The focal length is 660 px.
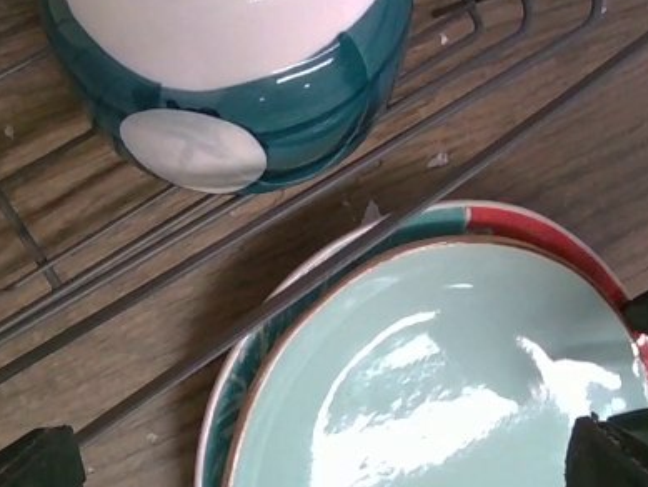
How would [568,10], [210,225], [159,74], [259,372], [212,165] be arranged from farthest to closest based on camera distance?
[568,10]
[210,225]
[259,372]
[212,165]
[159,74]

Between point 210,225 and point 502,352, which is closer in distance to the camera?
point 210,225

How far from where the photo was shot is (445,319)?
27.2 cm

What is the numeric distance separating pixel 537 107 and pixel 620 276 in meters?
0.096

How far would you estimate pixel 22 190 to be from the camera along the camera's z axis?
23.3 cm

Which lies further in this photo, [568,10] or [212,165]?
[568,10]

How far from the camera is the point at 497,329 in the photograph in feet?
0.921

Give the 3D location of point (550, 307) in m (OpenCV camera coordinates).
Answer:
(0.097, 0.027, 0.281)

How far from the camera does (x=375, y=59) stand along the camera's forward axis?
6.91 inches

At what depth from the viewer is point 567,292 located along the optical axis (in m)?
0.279

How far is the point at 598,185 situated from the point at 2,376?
0.274m

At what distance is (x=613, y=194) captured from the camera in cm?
32.2

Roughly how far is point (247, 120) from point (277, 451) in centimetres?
13.5

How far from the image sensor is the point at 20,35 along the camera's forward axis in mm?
230

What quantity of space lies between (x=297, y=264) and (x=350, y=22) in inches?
4.87

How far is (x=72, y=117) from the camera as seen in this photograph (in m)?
0.237

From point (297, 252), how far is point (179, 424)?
0.082 meters

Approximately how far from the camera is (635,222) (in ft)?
1.074

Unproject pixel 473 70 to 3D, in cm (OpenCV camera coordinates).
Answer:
(6.8, -7.8, 29.3)

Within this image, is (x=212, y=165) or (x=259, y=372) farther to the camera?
(x=259, y=372)

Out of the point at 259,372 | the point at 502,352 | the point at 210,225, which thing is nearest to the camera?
the point at 259,372

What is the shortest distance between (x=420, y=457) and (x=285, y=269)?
9.7 centimetres

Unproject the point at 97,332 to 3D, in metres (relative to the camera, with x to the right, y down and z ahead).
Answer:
(-0.085, 0.033, 0.244)
